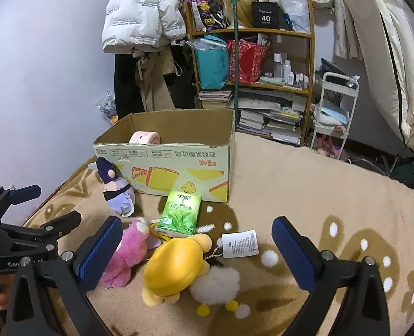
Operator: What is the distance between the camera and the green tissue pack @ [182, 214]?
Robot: The distance between the lens and the green tissue pack @ [182, 214] is 254 mm.
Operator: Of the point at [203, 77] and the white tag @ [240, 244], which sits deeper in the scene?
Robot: Checking the point at [203, 77] against the white tag @ [240, 244], the farther from the camera turns out to be the point at [203, 77].
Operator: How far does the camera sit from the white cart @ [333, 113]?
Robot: In camera coordinates, the white cart @ [333, 113] has a depth of 709 mm.
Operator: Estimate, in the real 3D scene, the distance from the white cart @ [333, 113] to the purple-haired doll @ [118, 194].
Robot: Going straight from the white cart @ [333, 113] to the purple-haired doll @ [118, 194] covers 970 mm.
